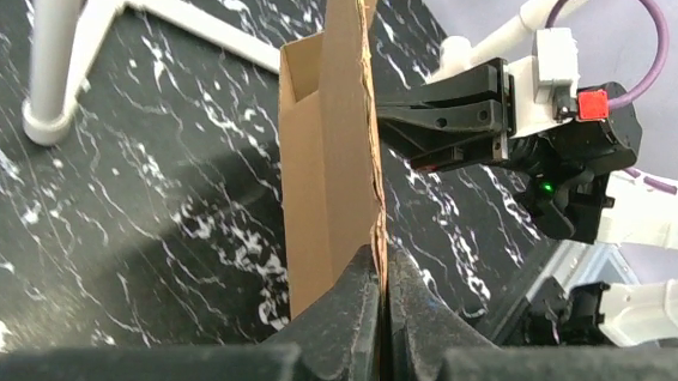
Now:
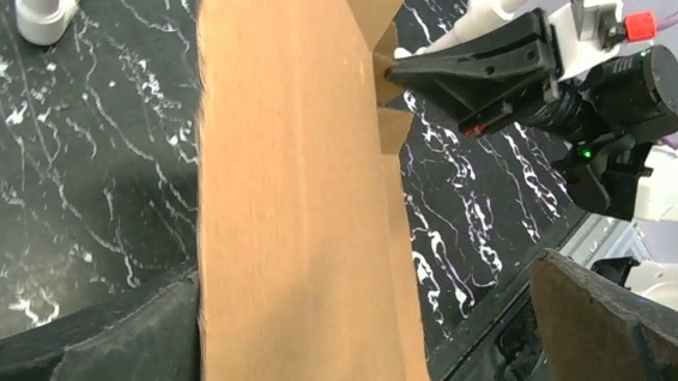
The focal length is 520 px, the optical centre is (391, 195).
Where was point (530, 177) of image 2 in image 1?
[509, 205]
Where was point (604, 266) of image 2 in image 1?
[580, 293]
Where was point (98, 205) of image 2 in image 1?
[114, 289]
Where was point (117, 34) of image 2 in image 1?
[115, 122]
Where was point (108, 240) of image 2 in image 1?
[126, 321]
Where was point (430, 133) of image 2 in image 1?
[413, 176]
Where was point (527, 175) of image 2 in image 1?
[507, 203]
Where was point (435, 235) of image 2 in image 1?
[425, 273]
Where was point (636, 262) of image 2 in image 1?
[607, 287]
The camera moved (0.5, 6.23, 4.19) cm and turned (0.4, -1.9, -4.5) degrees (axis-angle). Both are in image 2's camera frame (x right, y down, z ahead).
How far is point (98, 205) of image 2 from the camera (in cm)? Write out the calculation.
In image 1: (114, 289)
Lens distortion: small
With the camera's turn undone = (114, 289) rotated by (-0.4, 1.9, 4.5) degrees = (129, 270)
Parallax in y = 270 - 205 = 65 px
Pixels from centre = 270 - 195 = 75 px
Depth = (focal length * move down - pixels from centre * move ahead) / parallax = (520 * 6.23 - 75 * 4.19) / 65 = (3239.6 - 314.25) / 65 = 2925.35 / 65 = 45.0 cm
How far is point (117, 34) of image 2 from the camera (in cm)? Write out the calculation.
In image 1: (115, 122)
Lens distortion: small
With the camera's turn undone = (115, 122) rotated by (-0.4, 1.9, 4.5) degrees = (143, 106)
Parallax in y = 106 - 34 = 72 px
Pixels from centre = 106 - 195 = -89 px
Depth = (focal length * move down - pixels from centre * move ahead) / parallax = (520 * 6.23 - (-89) * 4.19) / 72 = (3239.6 - (-372.91)) / 72 = 3612.51 / 72 = 50.2 cm
